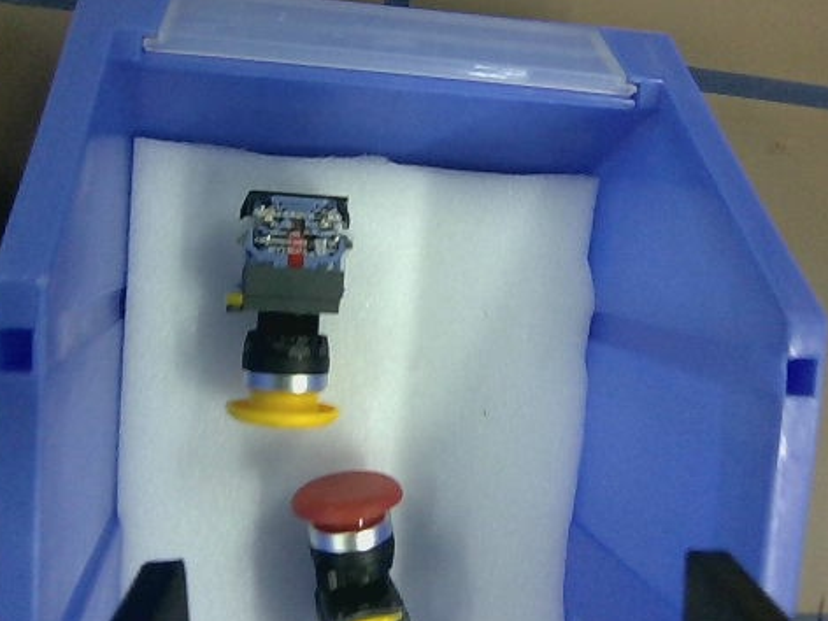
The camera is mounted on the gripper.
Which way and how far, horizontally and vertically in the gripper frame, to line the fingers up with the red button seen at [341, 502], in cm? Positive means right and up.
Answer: (-2.2, -3.1)
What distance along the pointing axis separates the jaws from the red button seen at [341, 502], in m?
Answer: 0.113
